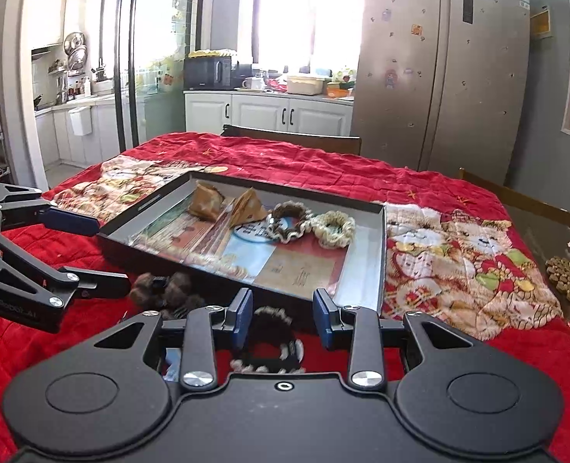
Along the viewing direction, how far away is the black scrunchie at x=270, y=341? No need to be exact. Say it as you would aloud.
Answer:
Twenty-three centimetres.
distance from camera to the surface at x=515, y=260? No need to be exact. Say it as you would aloud.
Answer:
Thirty-four centimetres.
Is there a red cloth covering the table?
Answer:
Yes, a red quilted cloth covers the table.
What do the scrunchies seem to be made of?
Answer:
They seem to be made of soft gathered fabric.
I need the actual distance from the black scrunchie at x=270, y=341 to the surface at x=515, y=260, not the on-screen one. No need to be exact. Say it as you would aloud.
Answer:
Thirty-nine centimetres.
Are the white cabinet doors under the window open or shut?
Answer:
The white cabinet doors are shut.
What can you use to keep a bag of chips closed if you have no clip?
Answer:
A rubber band
